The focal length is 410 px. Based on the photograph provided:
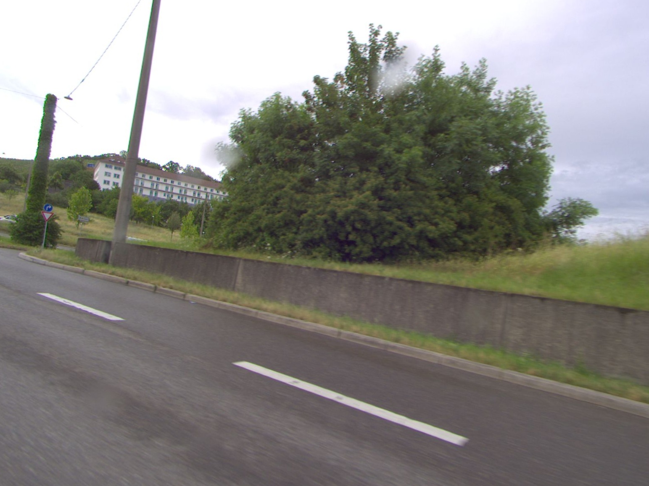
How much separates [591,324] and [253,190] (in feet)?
38.6

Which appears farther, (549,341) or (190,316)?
(190,316)

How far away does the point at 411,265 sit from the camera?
1276 centimetres

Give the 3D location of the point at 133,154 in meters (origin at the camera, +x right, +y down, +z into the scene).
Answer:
(-7.45, -3.31, 16.65)

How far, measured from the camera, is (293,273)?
36.8 ft

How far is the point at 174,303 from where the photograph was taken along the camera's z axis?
34.7 feet

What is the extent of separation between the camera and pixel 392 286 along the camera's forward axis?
31.1ft

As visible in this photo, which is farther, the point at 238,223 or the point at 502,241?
the point at 238,223

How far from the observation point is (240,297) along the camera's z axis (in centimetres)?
1128

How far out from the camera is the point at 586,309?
725cm

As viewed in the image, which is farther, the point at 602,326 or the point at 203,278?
the point at 203,278

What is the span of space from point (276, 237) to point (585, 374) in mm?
10114

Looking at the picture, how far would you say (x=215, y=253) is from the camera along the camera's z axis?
13.7 metres

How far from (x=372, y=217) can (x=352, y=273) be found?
8.12ft

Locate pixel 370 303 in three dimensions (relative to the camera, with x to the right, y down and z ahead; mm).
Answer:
(1082, 1370, 9715)

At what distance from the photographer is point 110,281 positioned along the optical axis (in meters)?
13.3

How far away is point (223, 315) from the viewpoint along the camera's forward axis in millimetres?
9722

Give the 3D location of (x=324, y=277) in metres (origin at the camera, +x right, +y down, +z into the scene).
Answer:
(0.00, 0.85, 10.63)

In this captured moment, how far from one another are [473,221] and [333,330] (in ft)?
25.3

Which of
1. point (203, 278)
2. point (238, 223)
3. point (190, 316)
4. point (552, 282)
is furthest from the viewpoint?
point (238, 223)

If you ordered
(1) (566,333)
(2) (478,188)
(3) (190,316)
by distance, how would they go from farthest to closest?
(2) (478,188) > (3) (190,316) > (1) (566,333)

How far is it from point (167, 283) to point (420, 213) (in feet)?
26.3

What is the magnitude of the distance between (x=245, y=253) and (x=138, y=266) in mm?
4058
